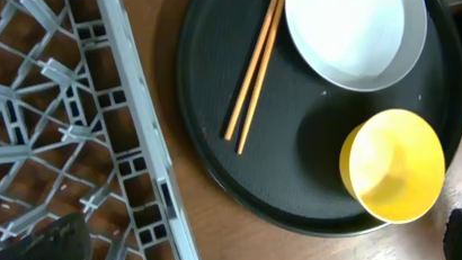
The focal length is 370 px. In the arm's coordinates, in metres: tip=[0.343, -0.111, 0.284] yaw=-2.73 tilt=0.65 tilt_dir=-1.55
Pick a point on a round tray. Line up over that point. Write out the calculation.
Round tray: at (281, 178)
Spot straight below the gripper: (189, 171)
Error right in the image ≈ 0.098 m
Error up in the image ≈ -0.007 m
Image right, in the arm's axes = (cos(yaw), sin(yaw)) = (cos(-2.73), sin(-2.73)) = (-0.916, -0.400)
Image up, in the arm's axes = (-sin(yaw), cos(yaw)) = (0.400, -0.916)
Move = error right × image right + error up × image up = 0.098 × (-0.916, -0.400) + (-0.007) × (0.400, -0.916) = (-0.093, -0.033) m
New position = tip + move = (0.343, -0.111) + (-0.093, -0.033) = (0.250, -0.144) m
Length of the move = √((-0.093)² + (-0.033)²) = 0.099 m
Lined up before moving (within 0.02 m)? 0.099 ≥ 0.02, so no
